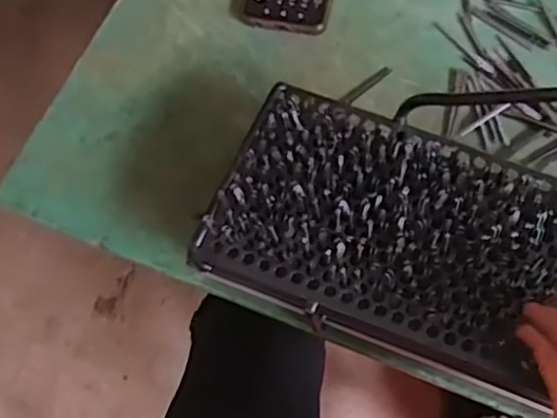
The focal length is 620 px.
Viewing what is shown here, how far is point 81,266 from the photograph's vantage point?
1184 mm

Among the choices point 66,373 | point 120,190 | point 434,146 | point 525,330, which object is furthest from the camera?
point 66,373

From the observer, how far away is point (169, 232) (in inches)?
20.18

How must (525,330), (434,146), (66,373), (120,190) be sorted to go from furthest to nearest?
1. (66,373)
2. (120,190)
3. (434,146)
4. (525,330)

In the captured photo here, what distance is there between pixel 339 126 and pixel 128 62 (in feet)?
0.75

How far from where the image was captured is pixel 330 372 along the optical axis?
1.02m

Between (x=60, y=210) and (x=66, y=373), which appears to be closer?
(x=60, y=210)

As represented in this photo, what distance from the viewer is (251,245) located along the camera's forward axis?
1.368ft

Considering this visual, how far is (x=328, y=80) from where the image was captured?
54.8 centimetres

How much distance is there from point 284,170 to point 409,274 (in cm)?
11.0

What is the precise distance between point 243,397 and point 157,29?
32.9 centimetres

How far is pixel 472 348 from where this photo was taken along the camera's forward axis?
1.193 feet

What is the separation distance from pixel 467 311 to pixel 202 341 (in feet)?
0.94

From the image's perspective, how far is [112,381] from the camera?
1105mm

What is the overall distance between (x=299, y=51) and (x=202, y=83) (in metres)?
0.09

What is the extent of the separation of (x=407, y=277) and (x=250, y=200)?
0.380 feet

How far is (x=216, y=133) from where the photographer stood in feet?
1.76

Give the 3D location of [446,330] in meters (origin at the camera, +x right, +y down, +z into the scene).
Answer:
(0.105, 0.076, 0.372)

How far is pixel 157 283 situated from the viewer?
46.02 inches

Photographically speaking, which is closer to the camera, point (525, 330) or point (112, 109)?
point (525, 330)

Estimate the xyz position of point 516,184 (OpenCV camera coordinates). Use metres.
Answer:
(0.157, -0.016, 0.396)

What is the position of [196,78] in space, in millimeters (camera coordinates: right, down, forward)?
(-65, -107, 559)
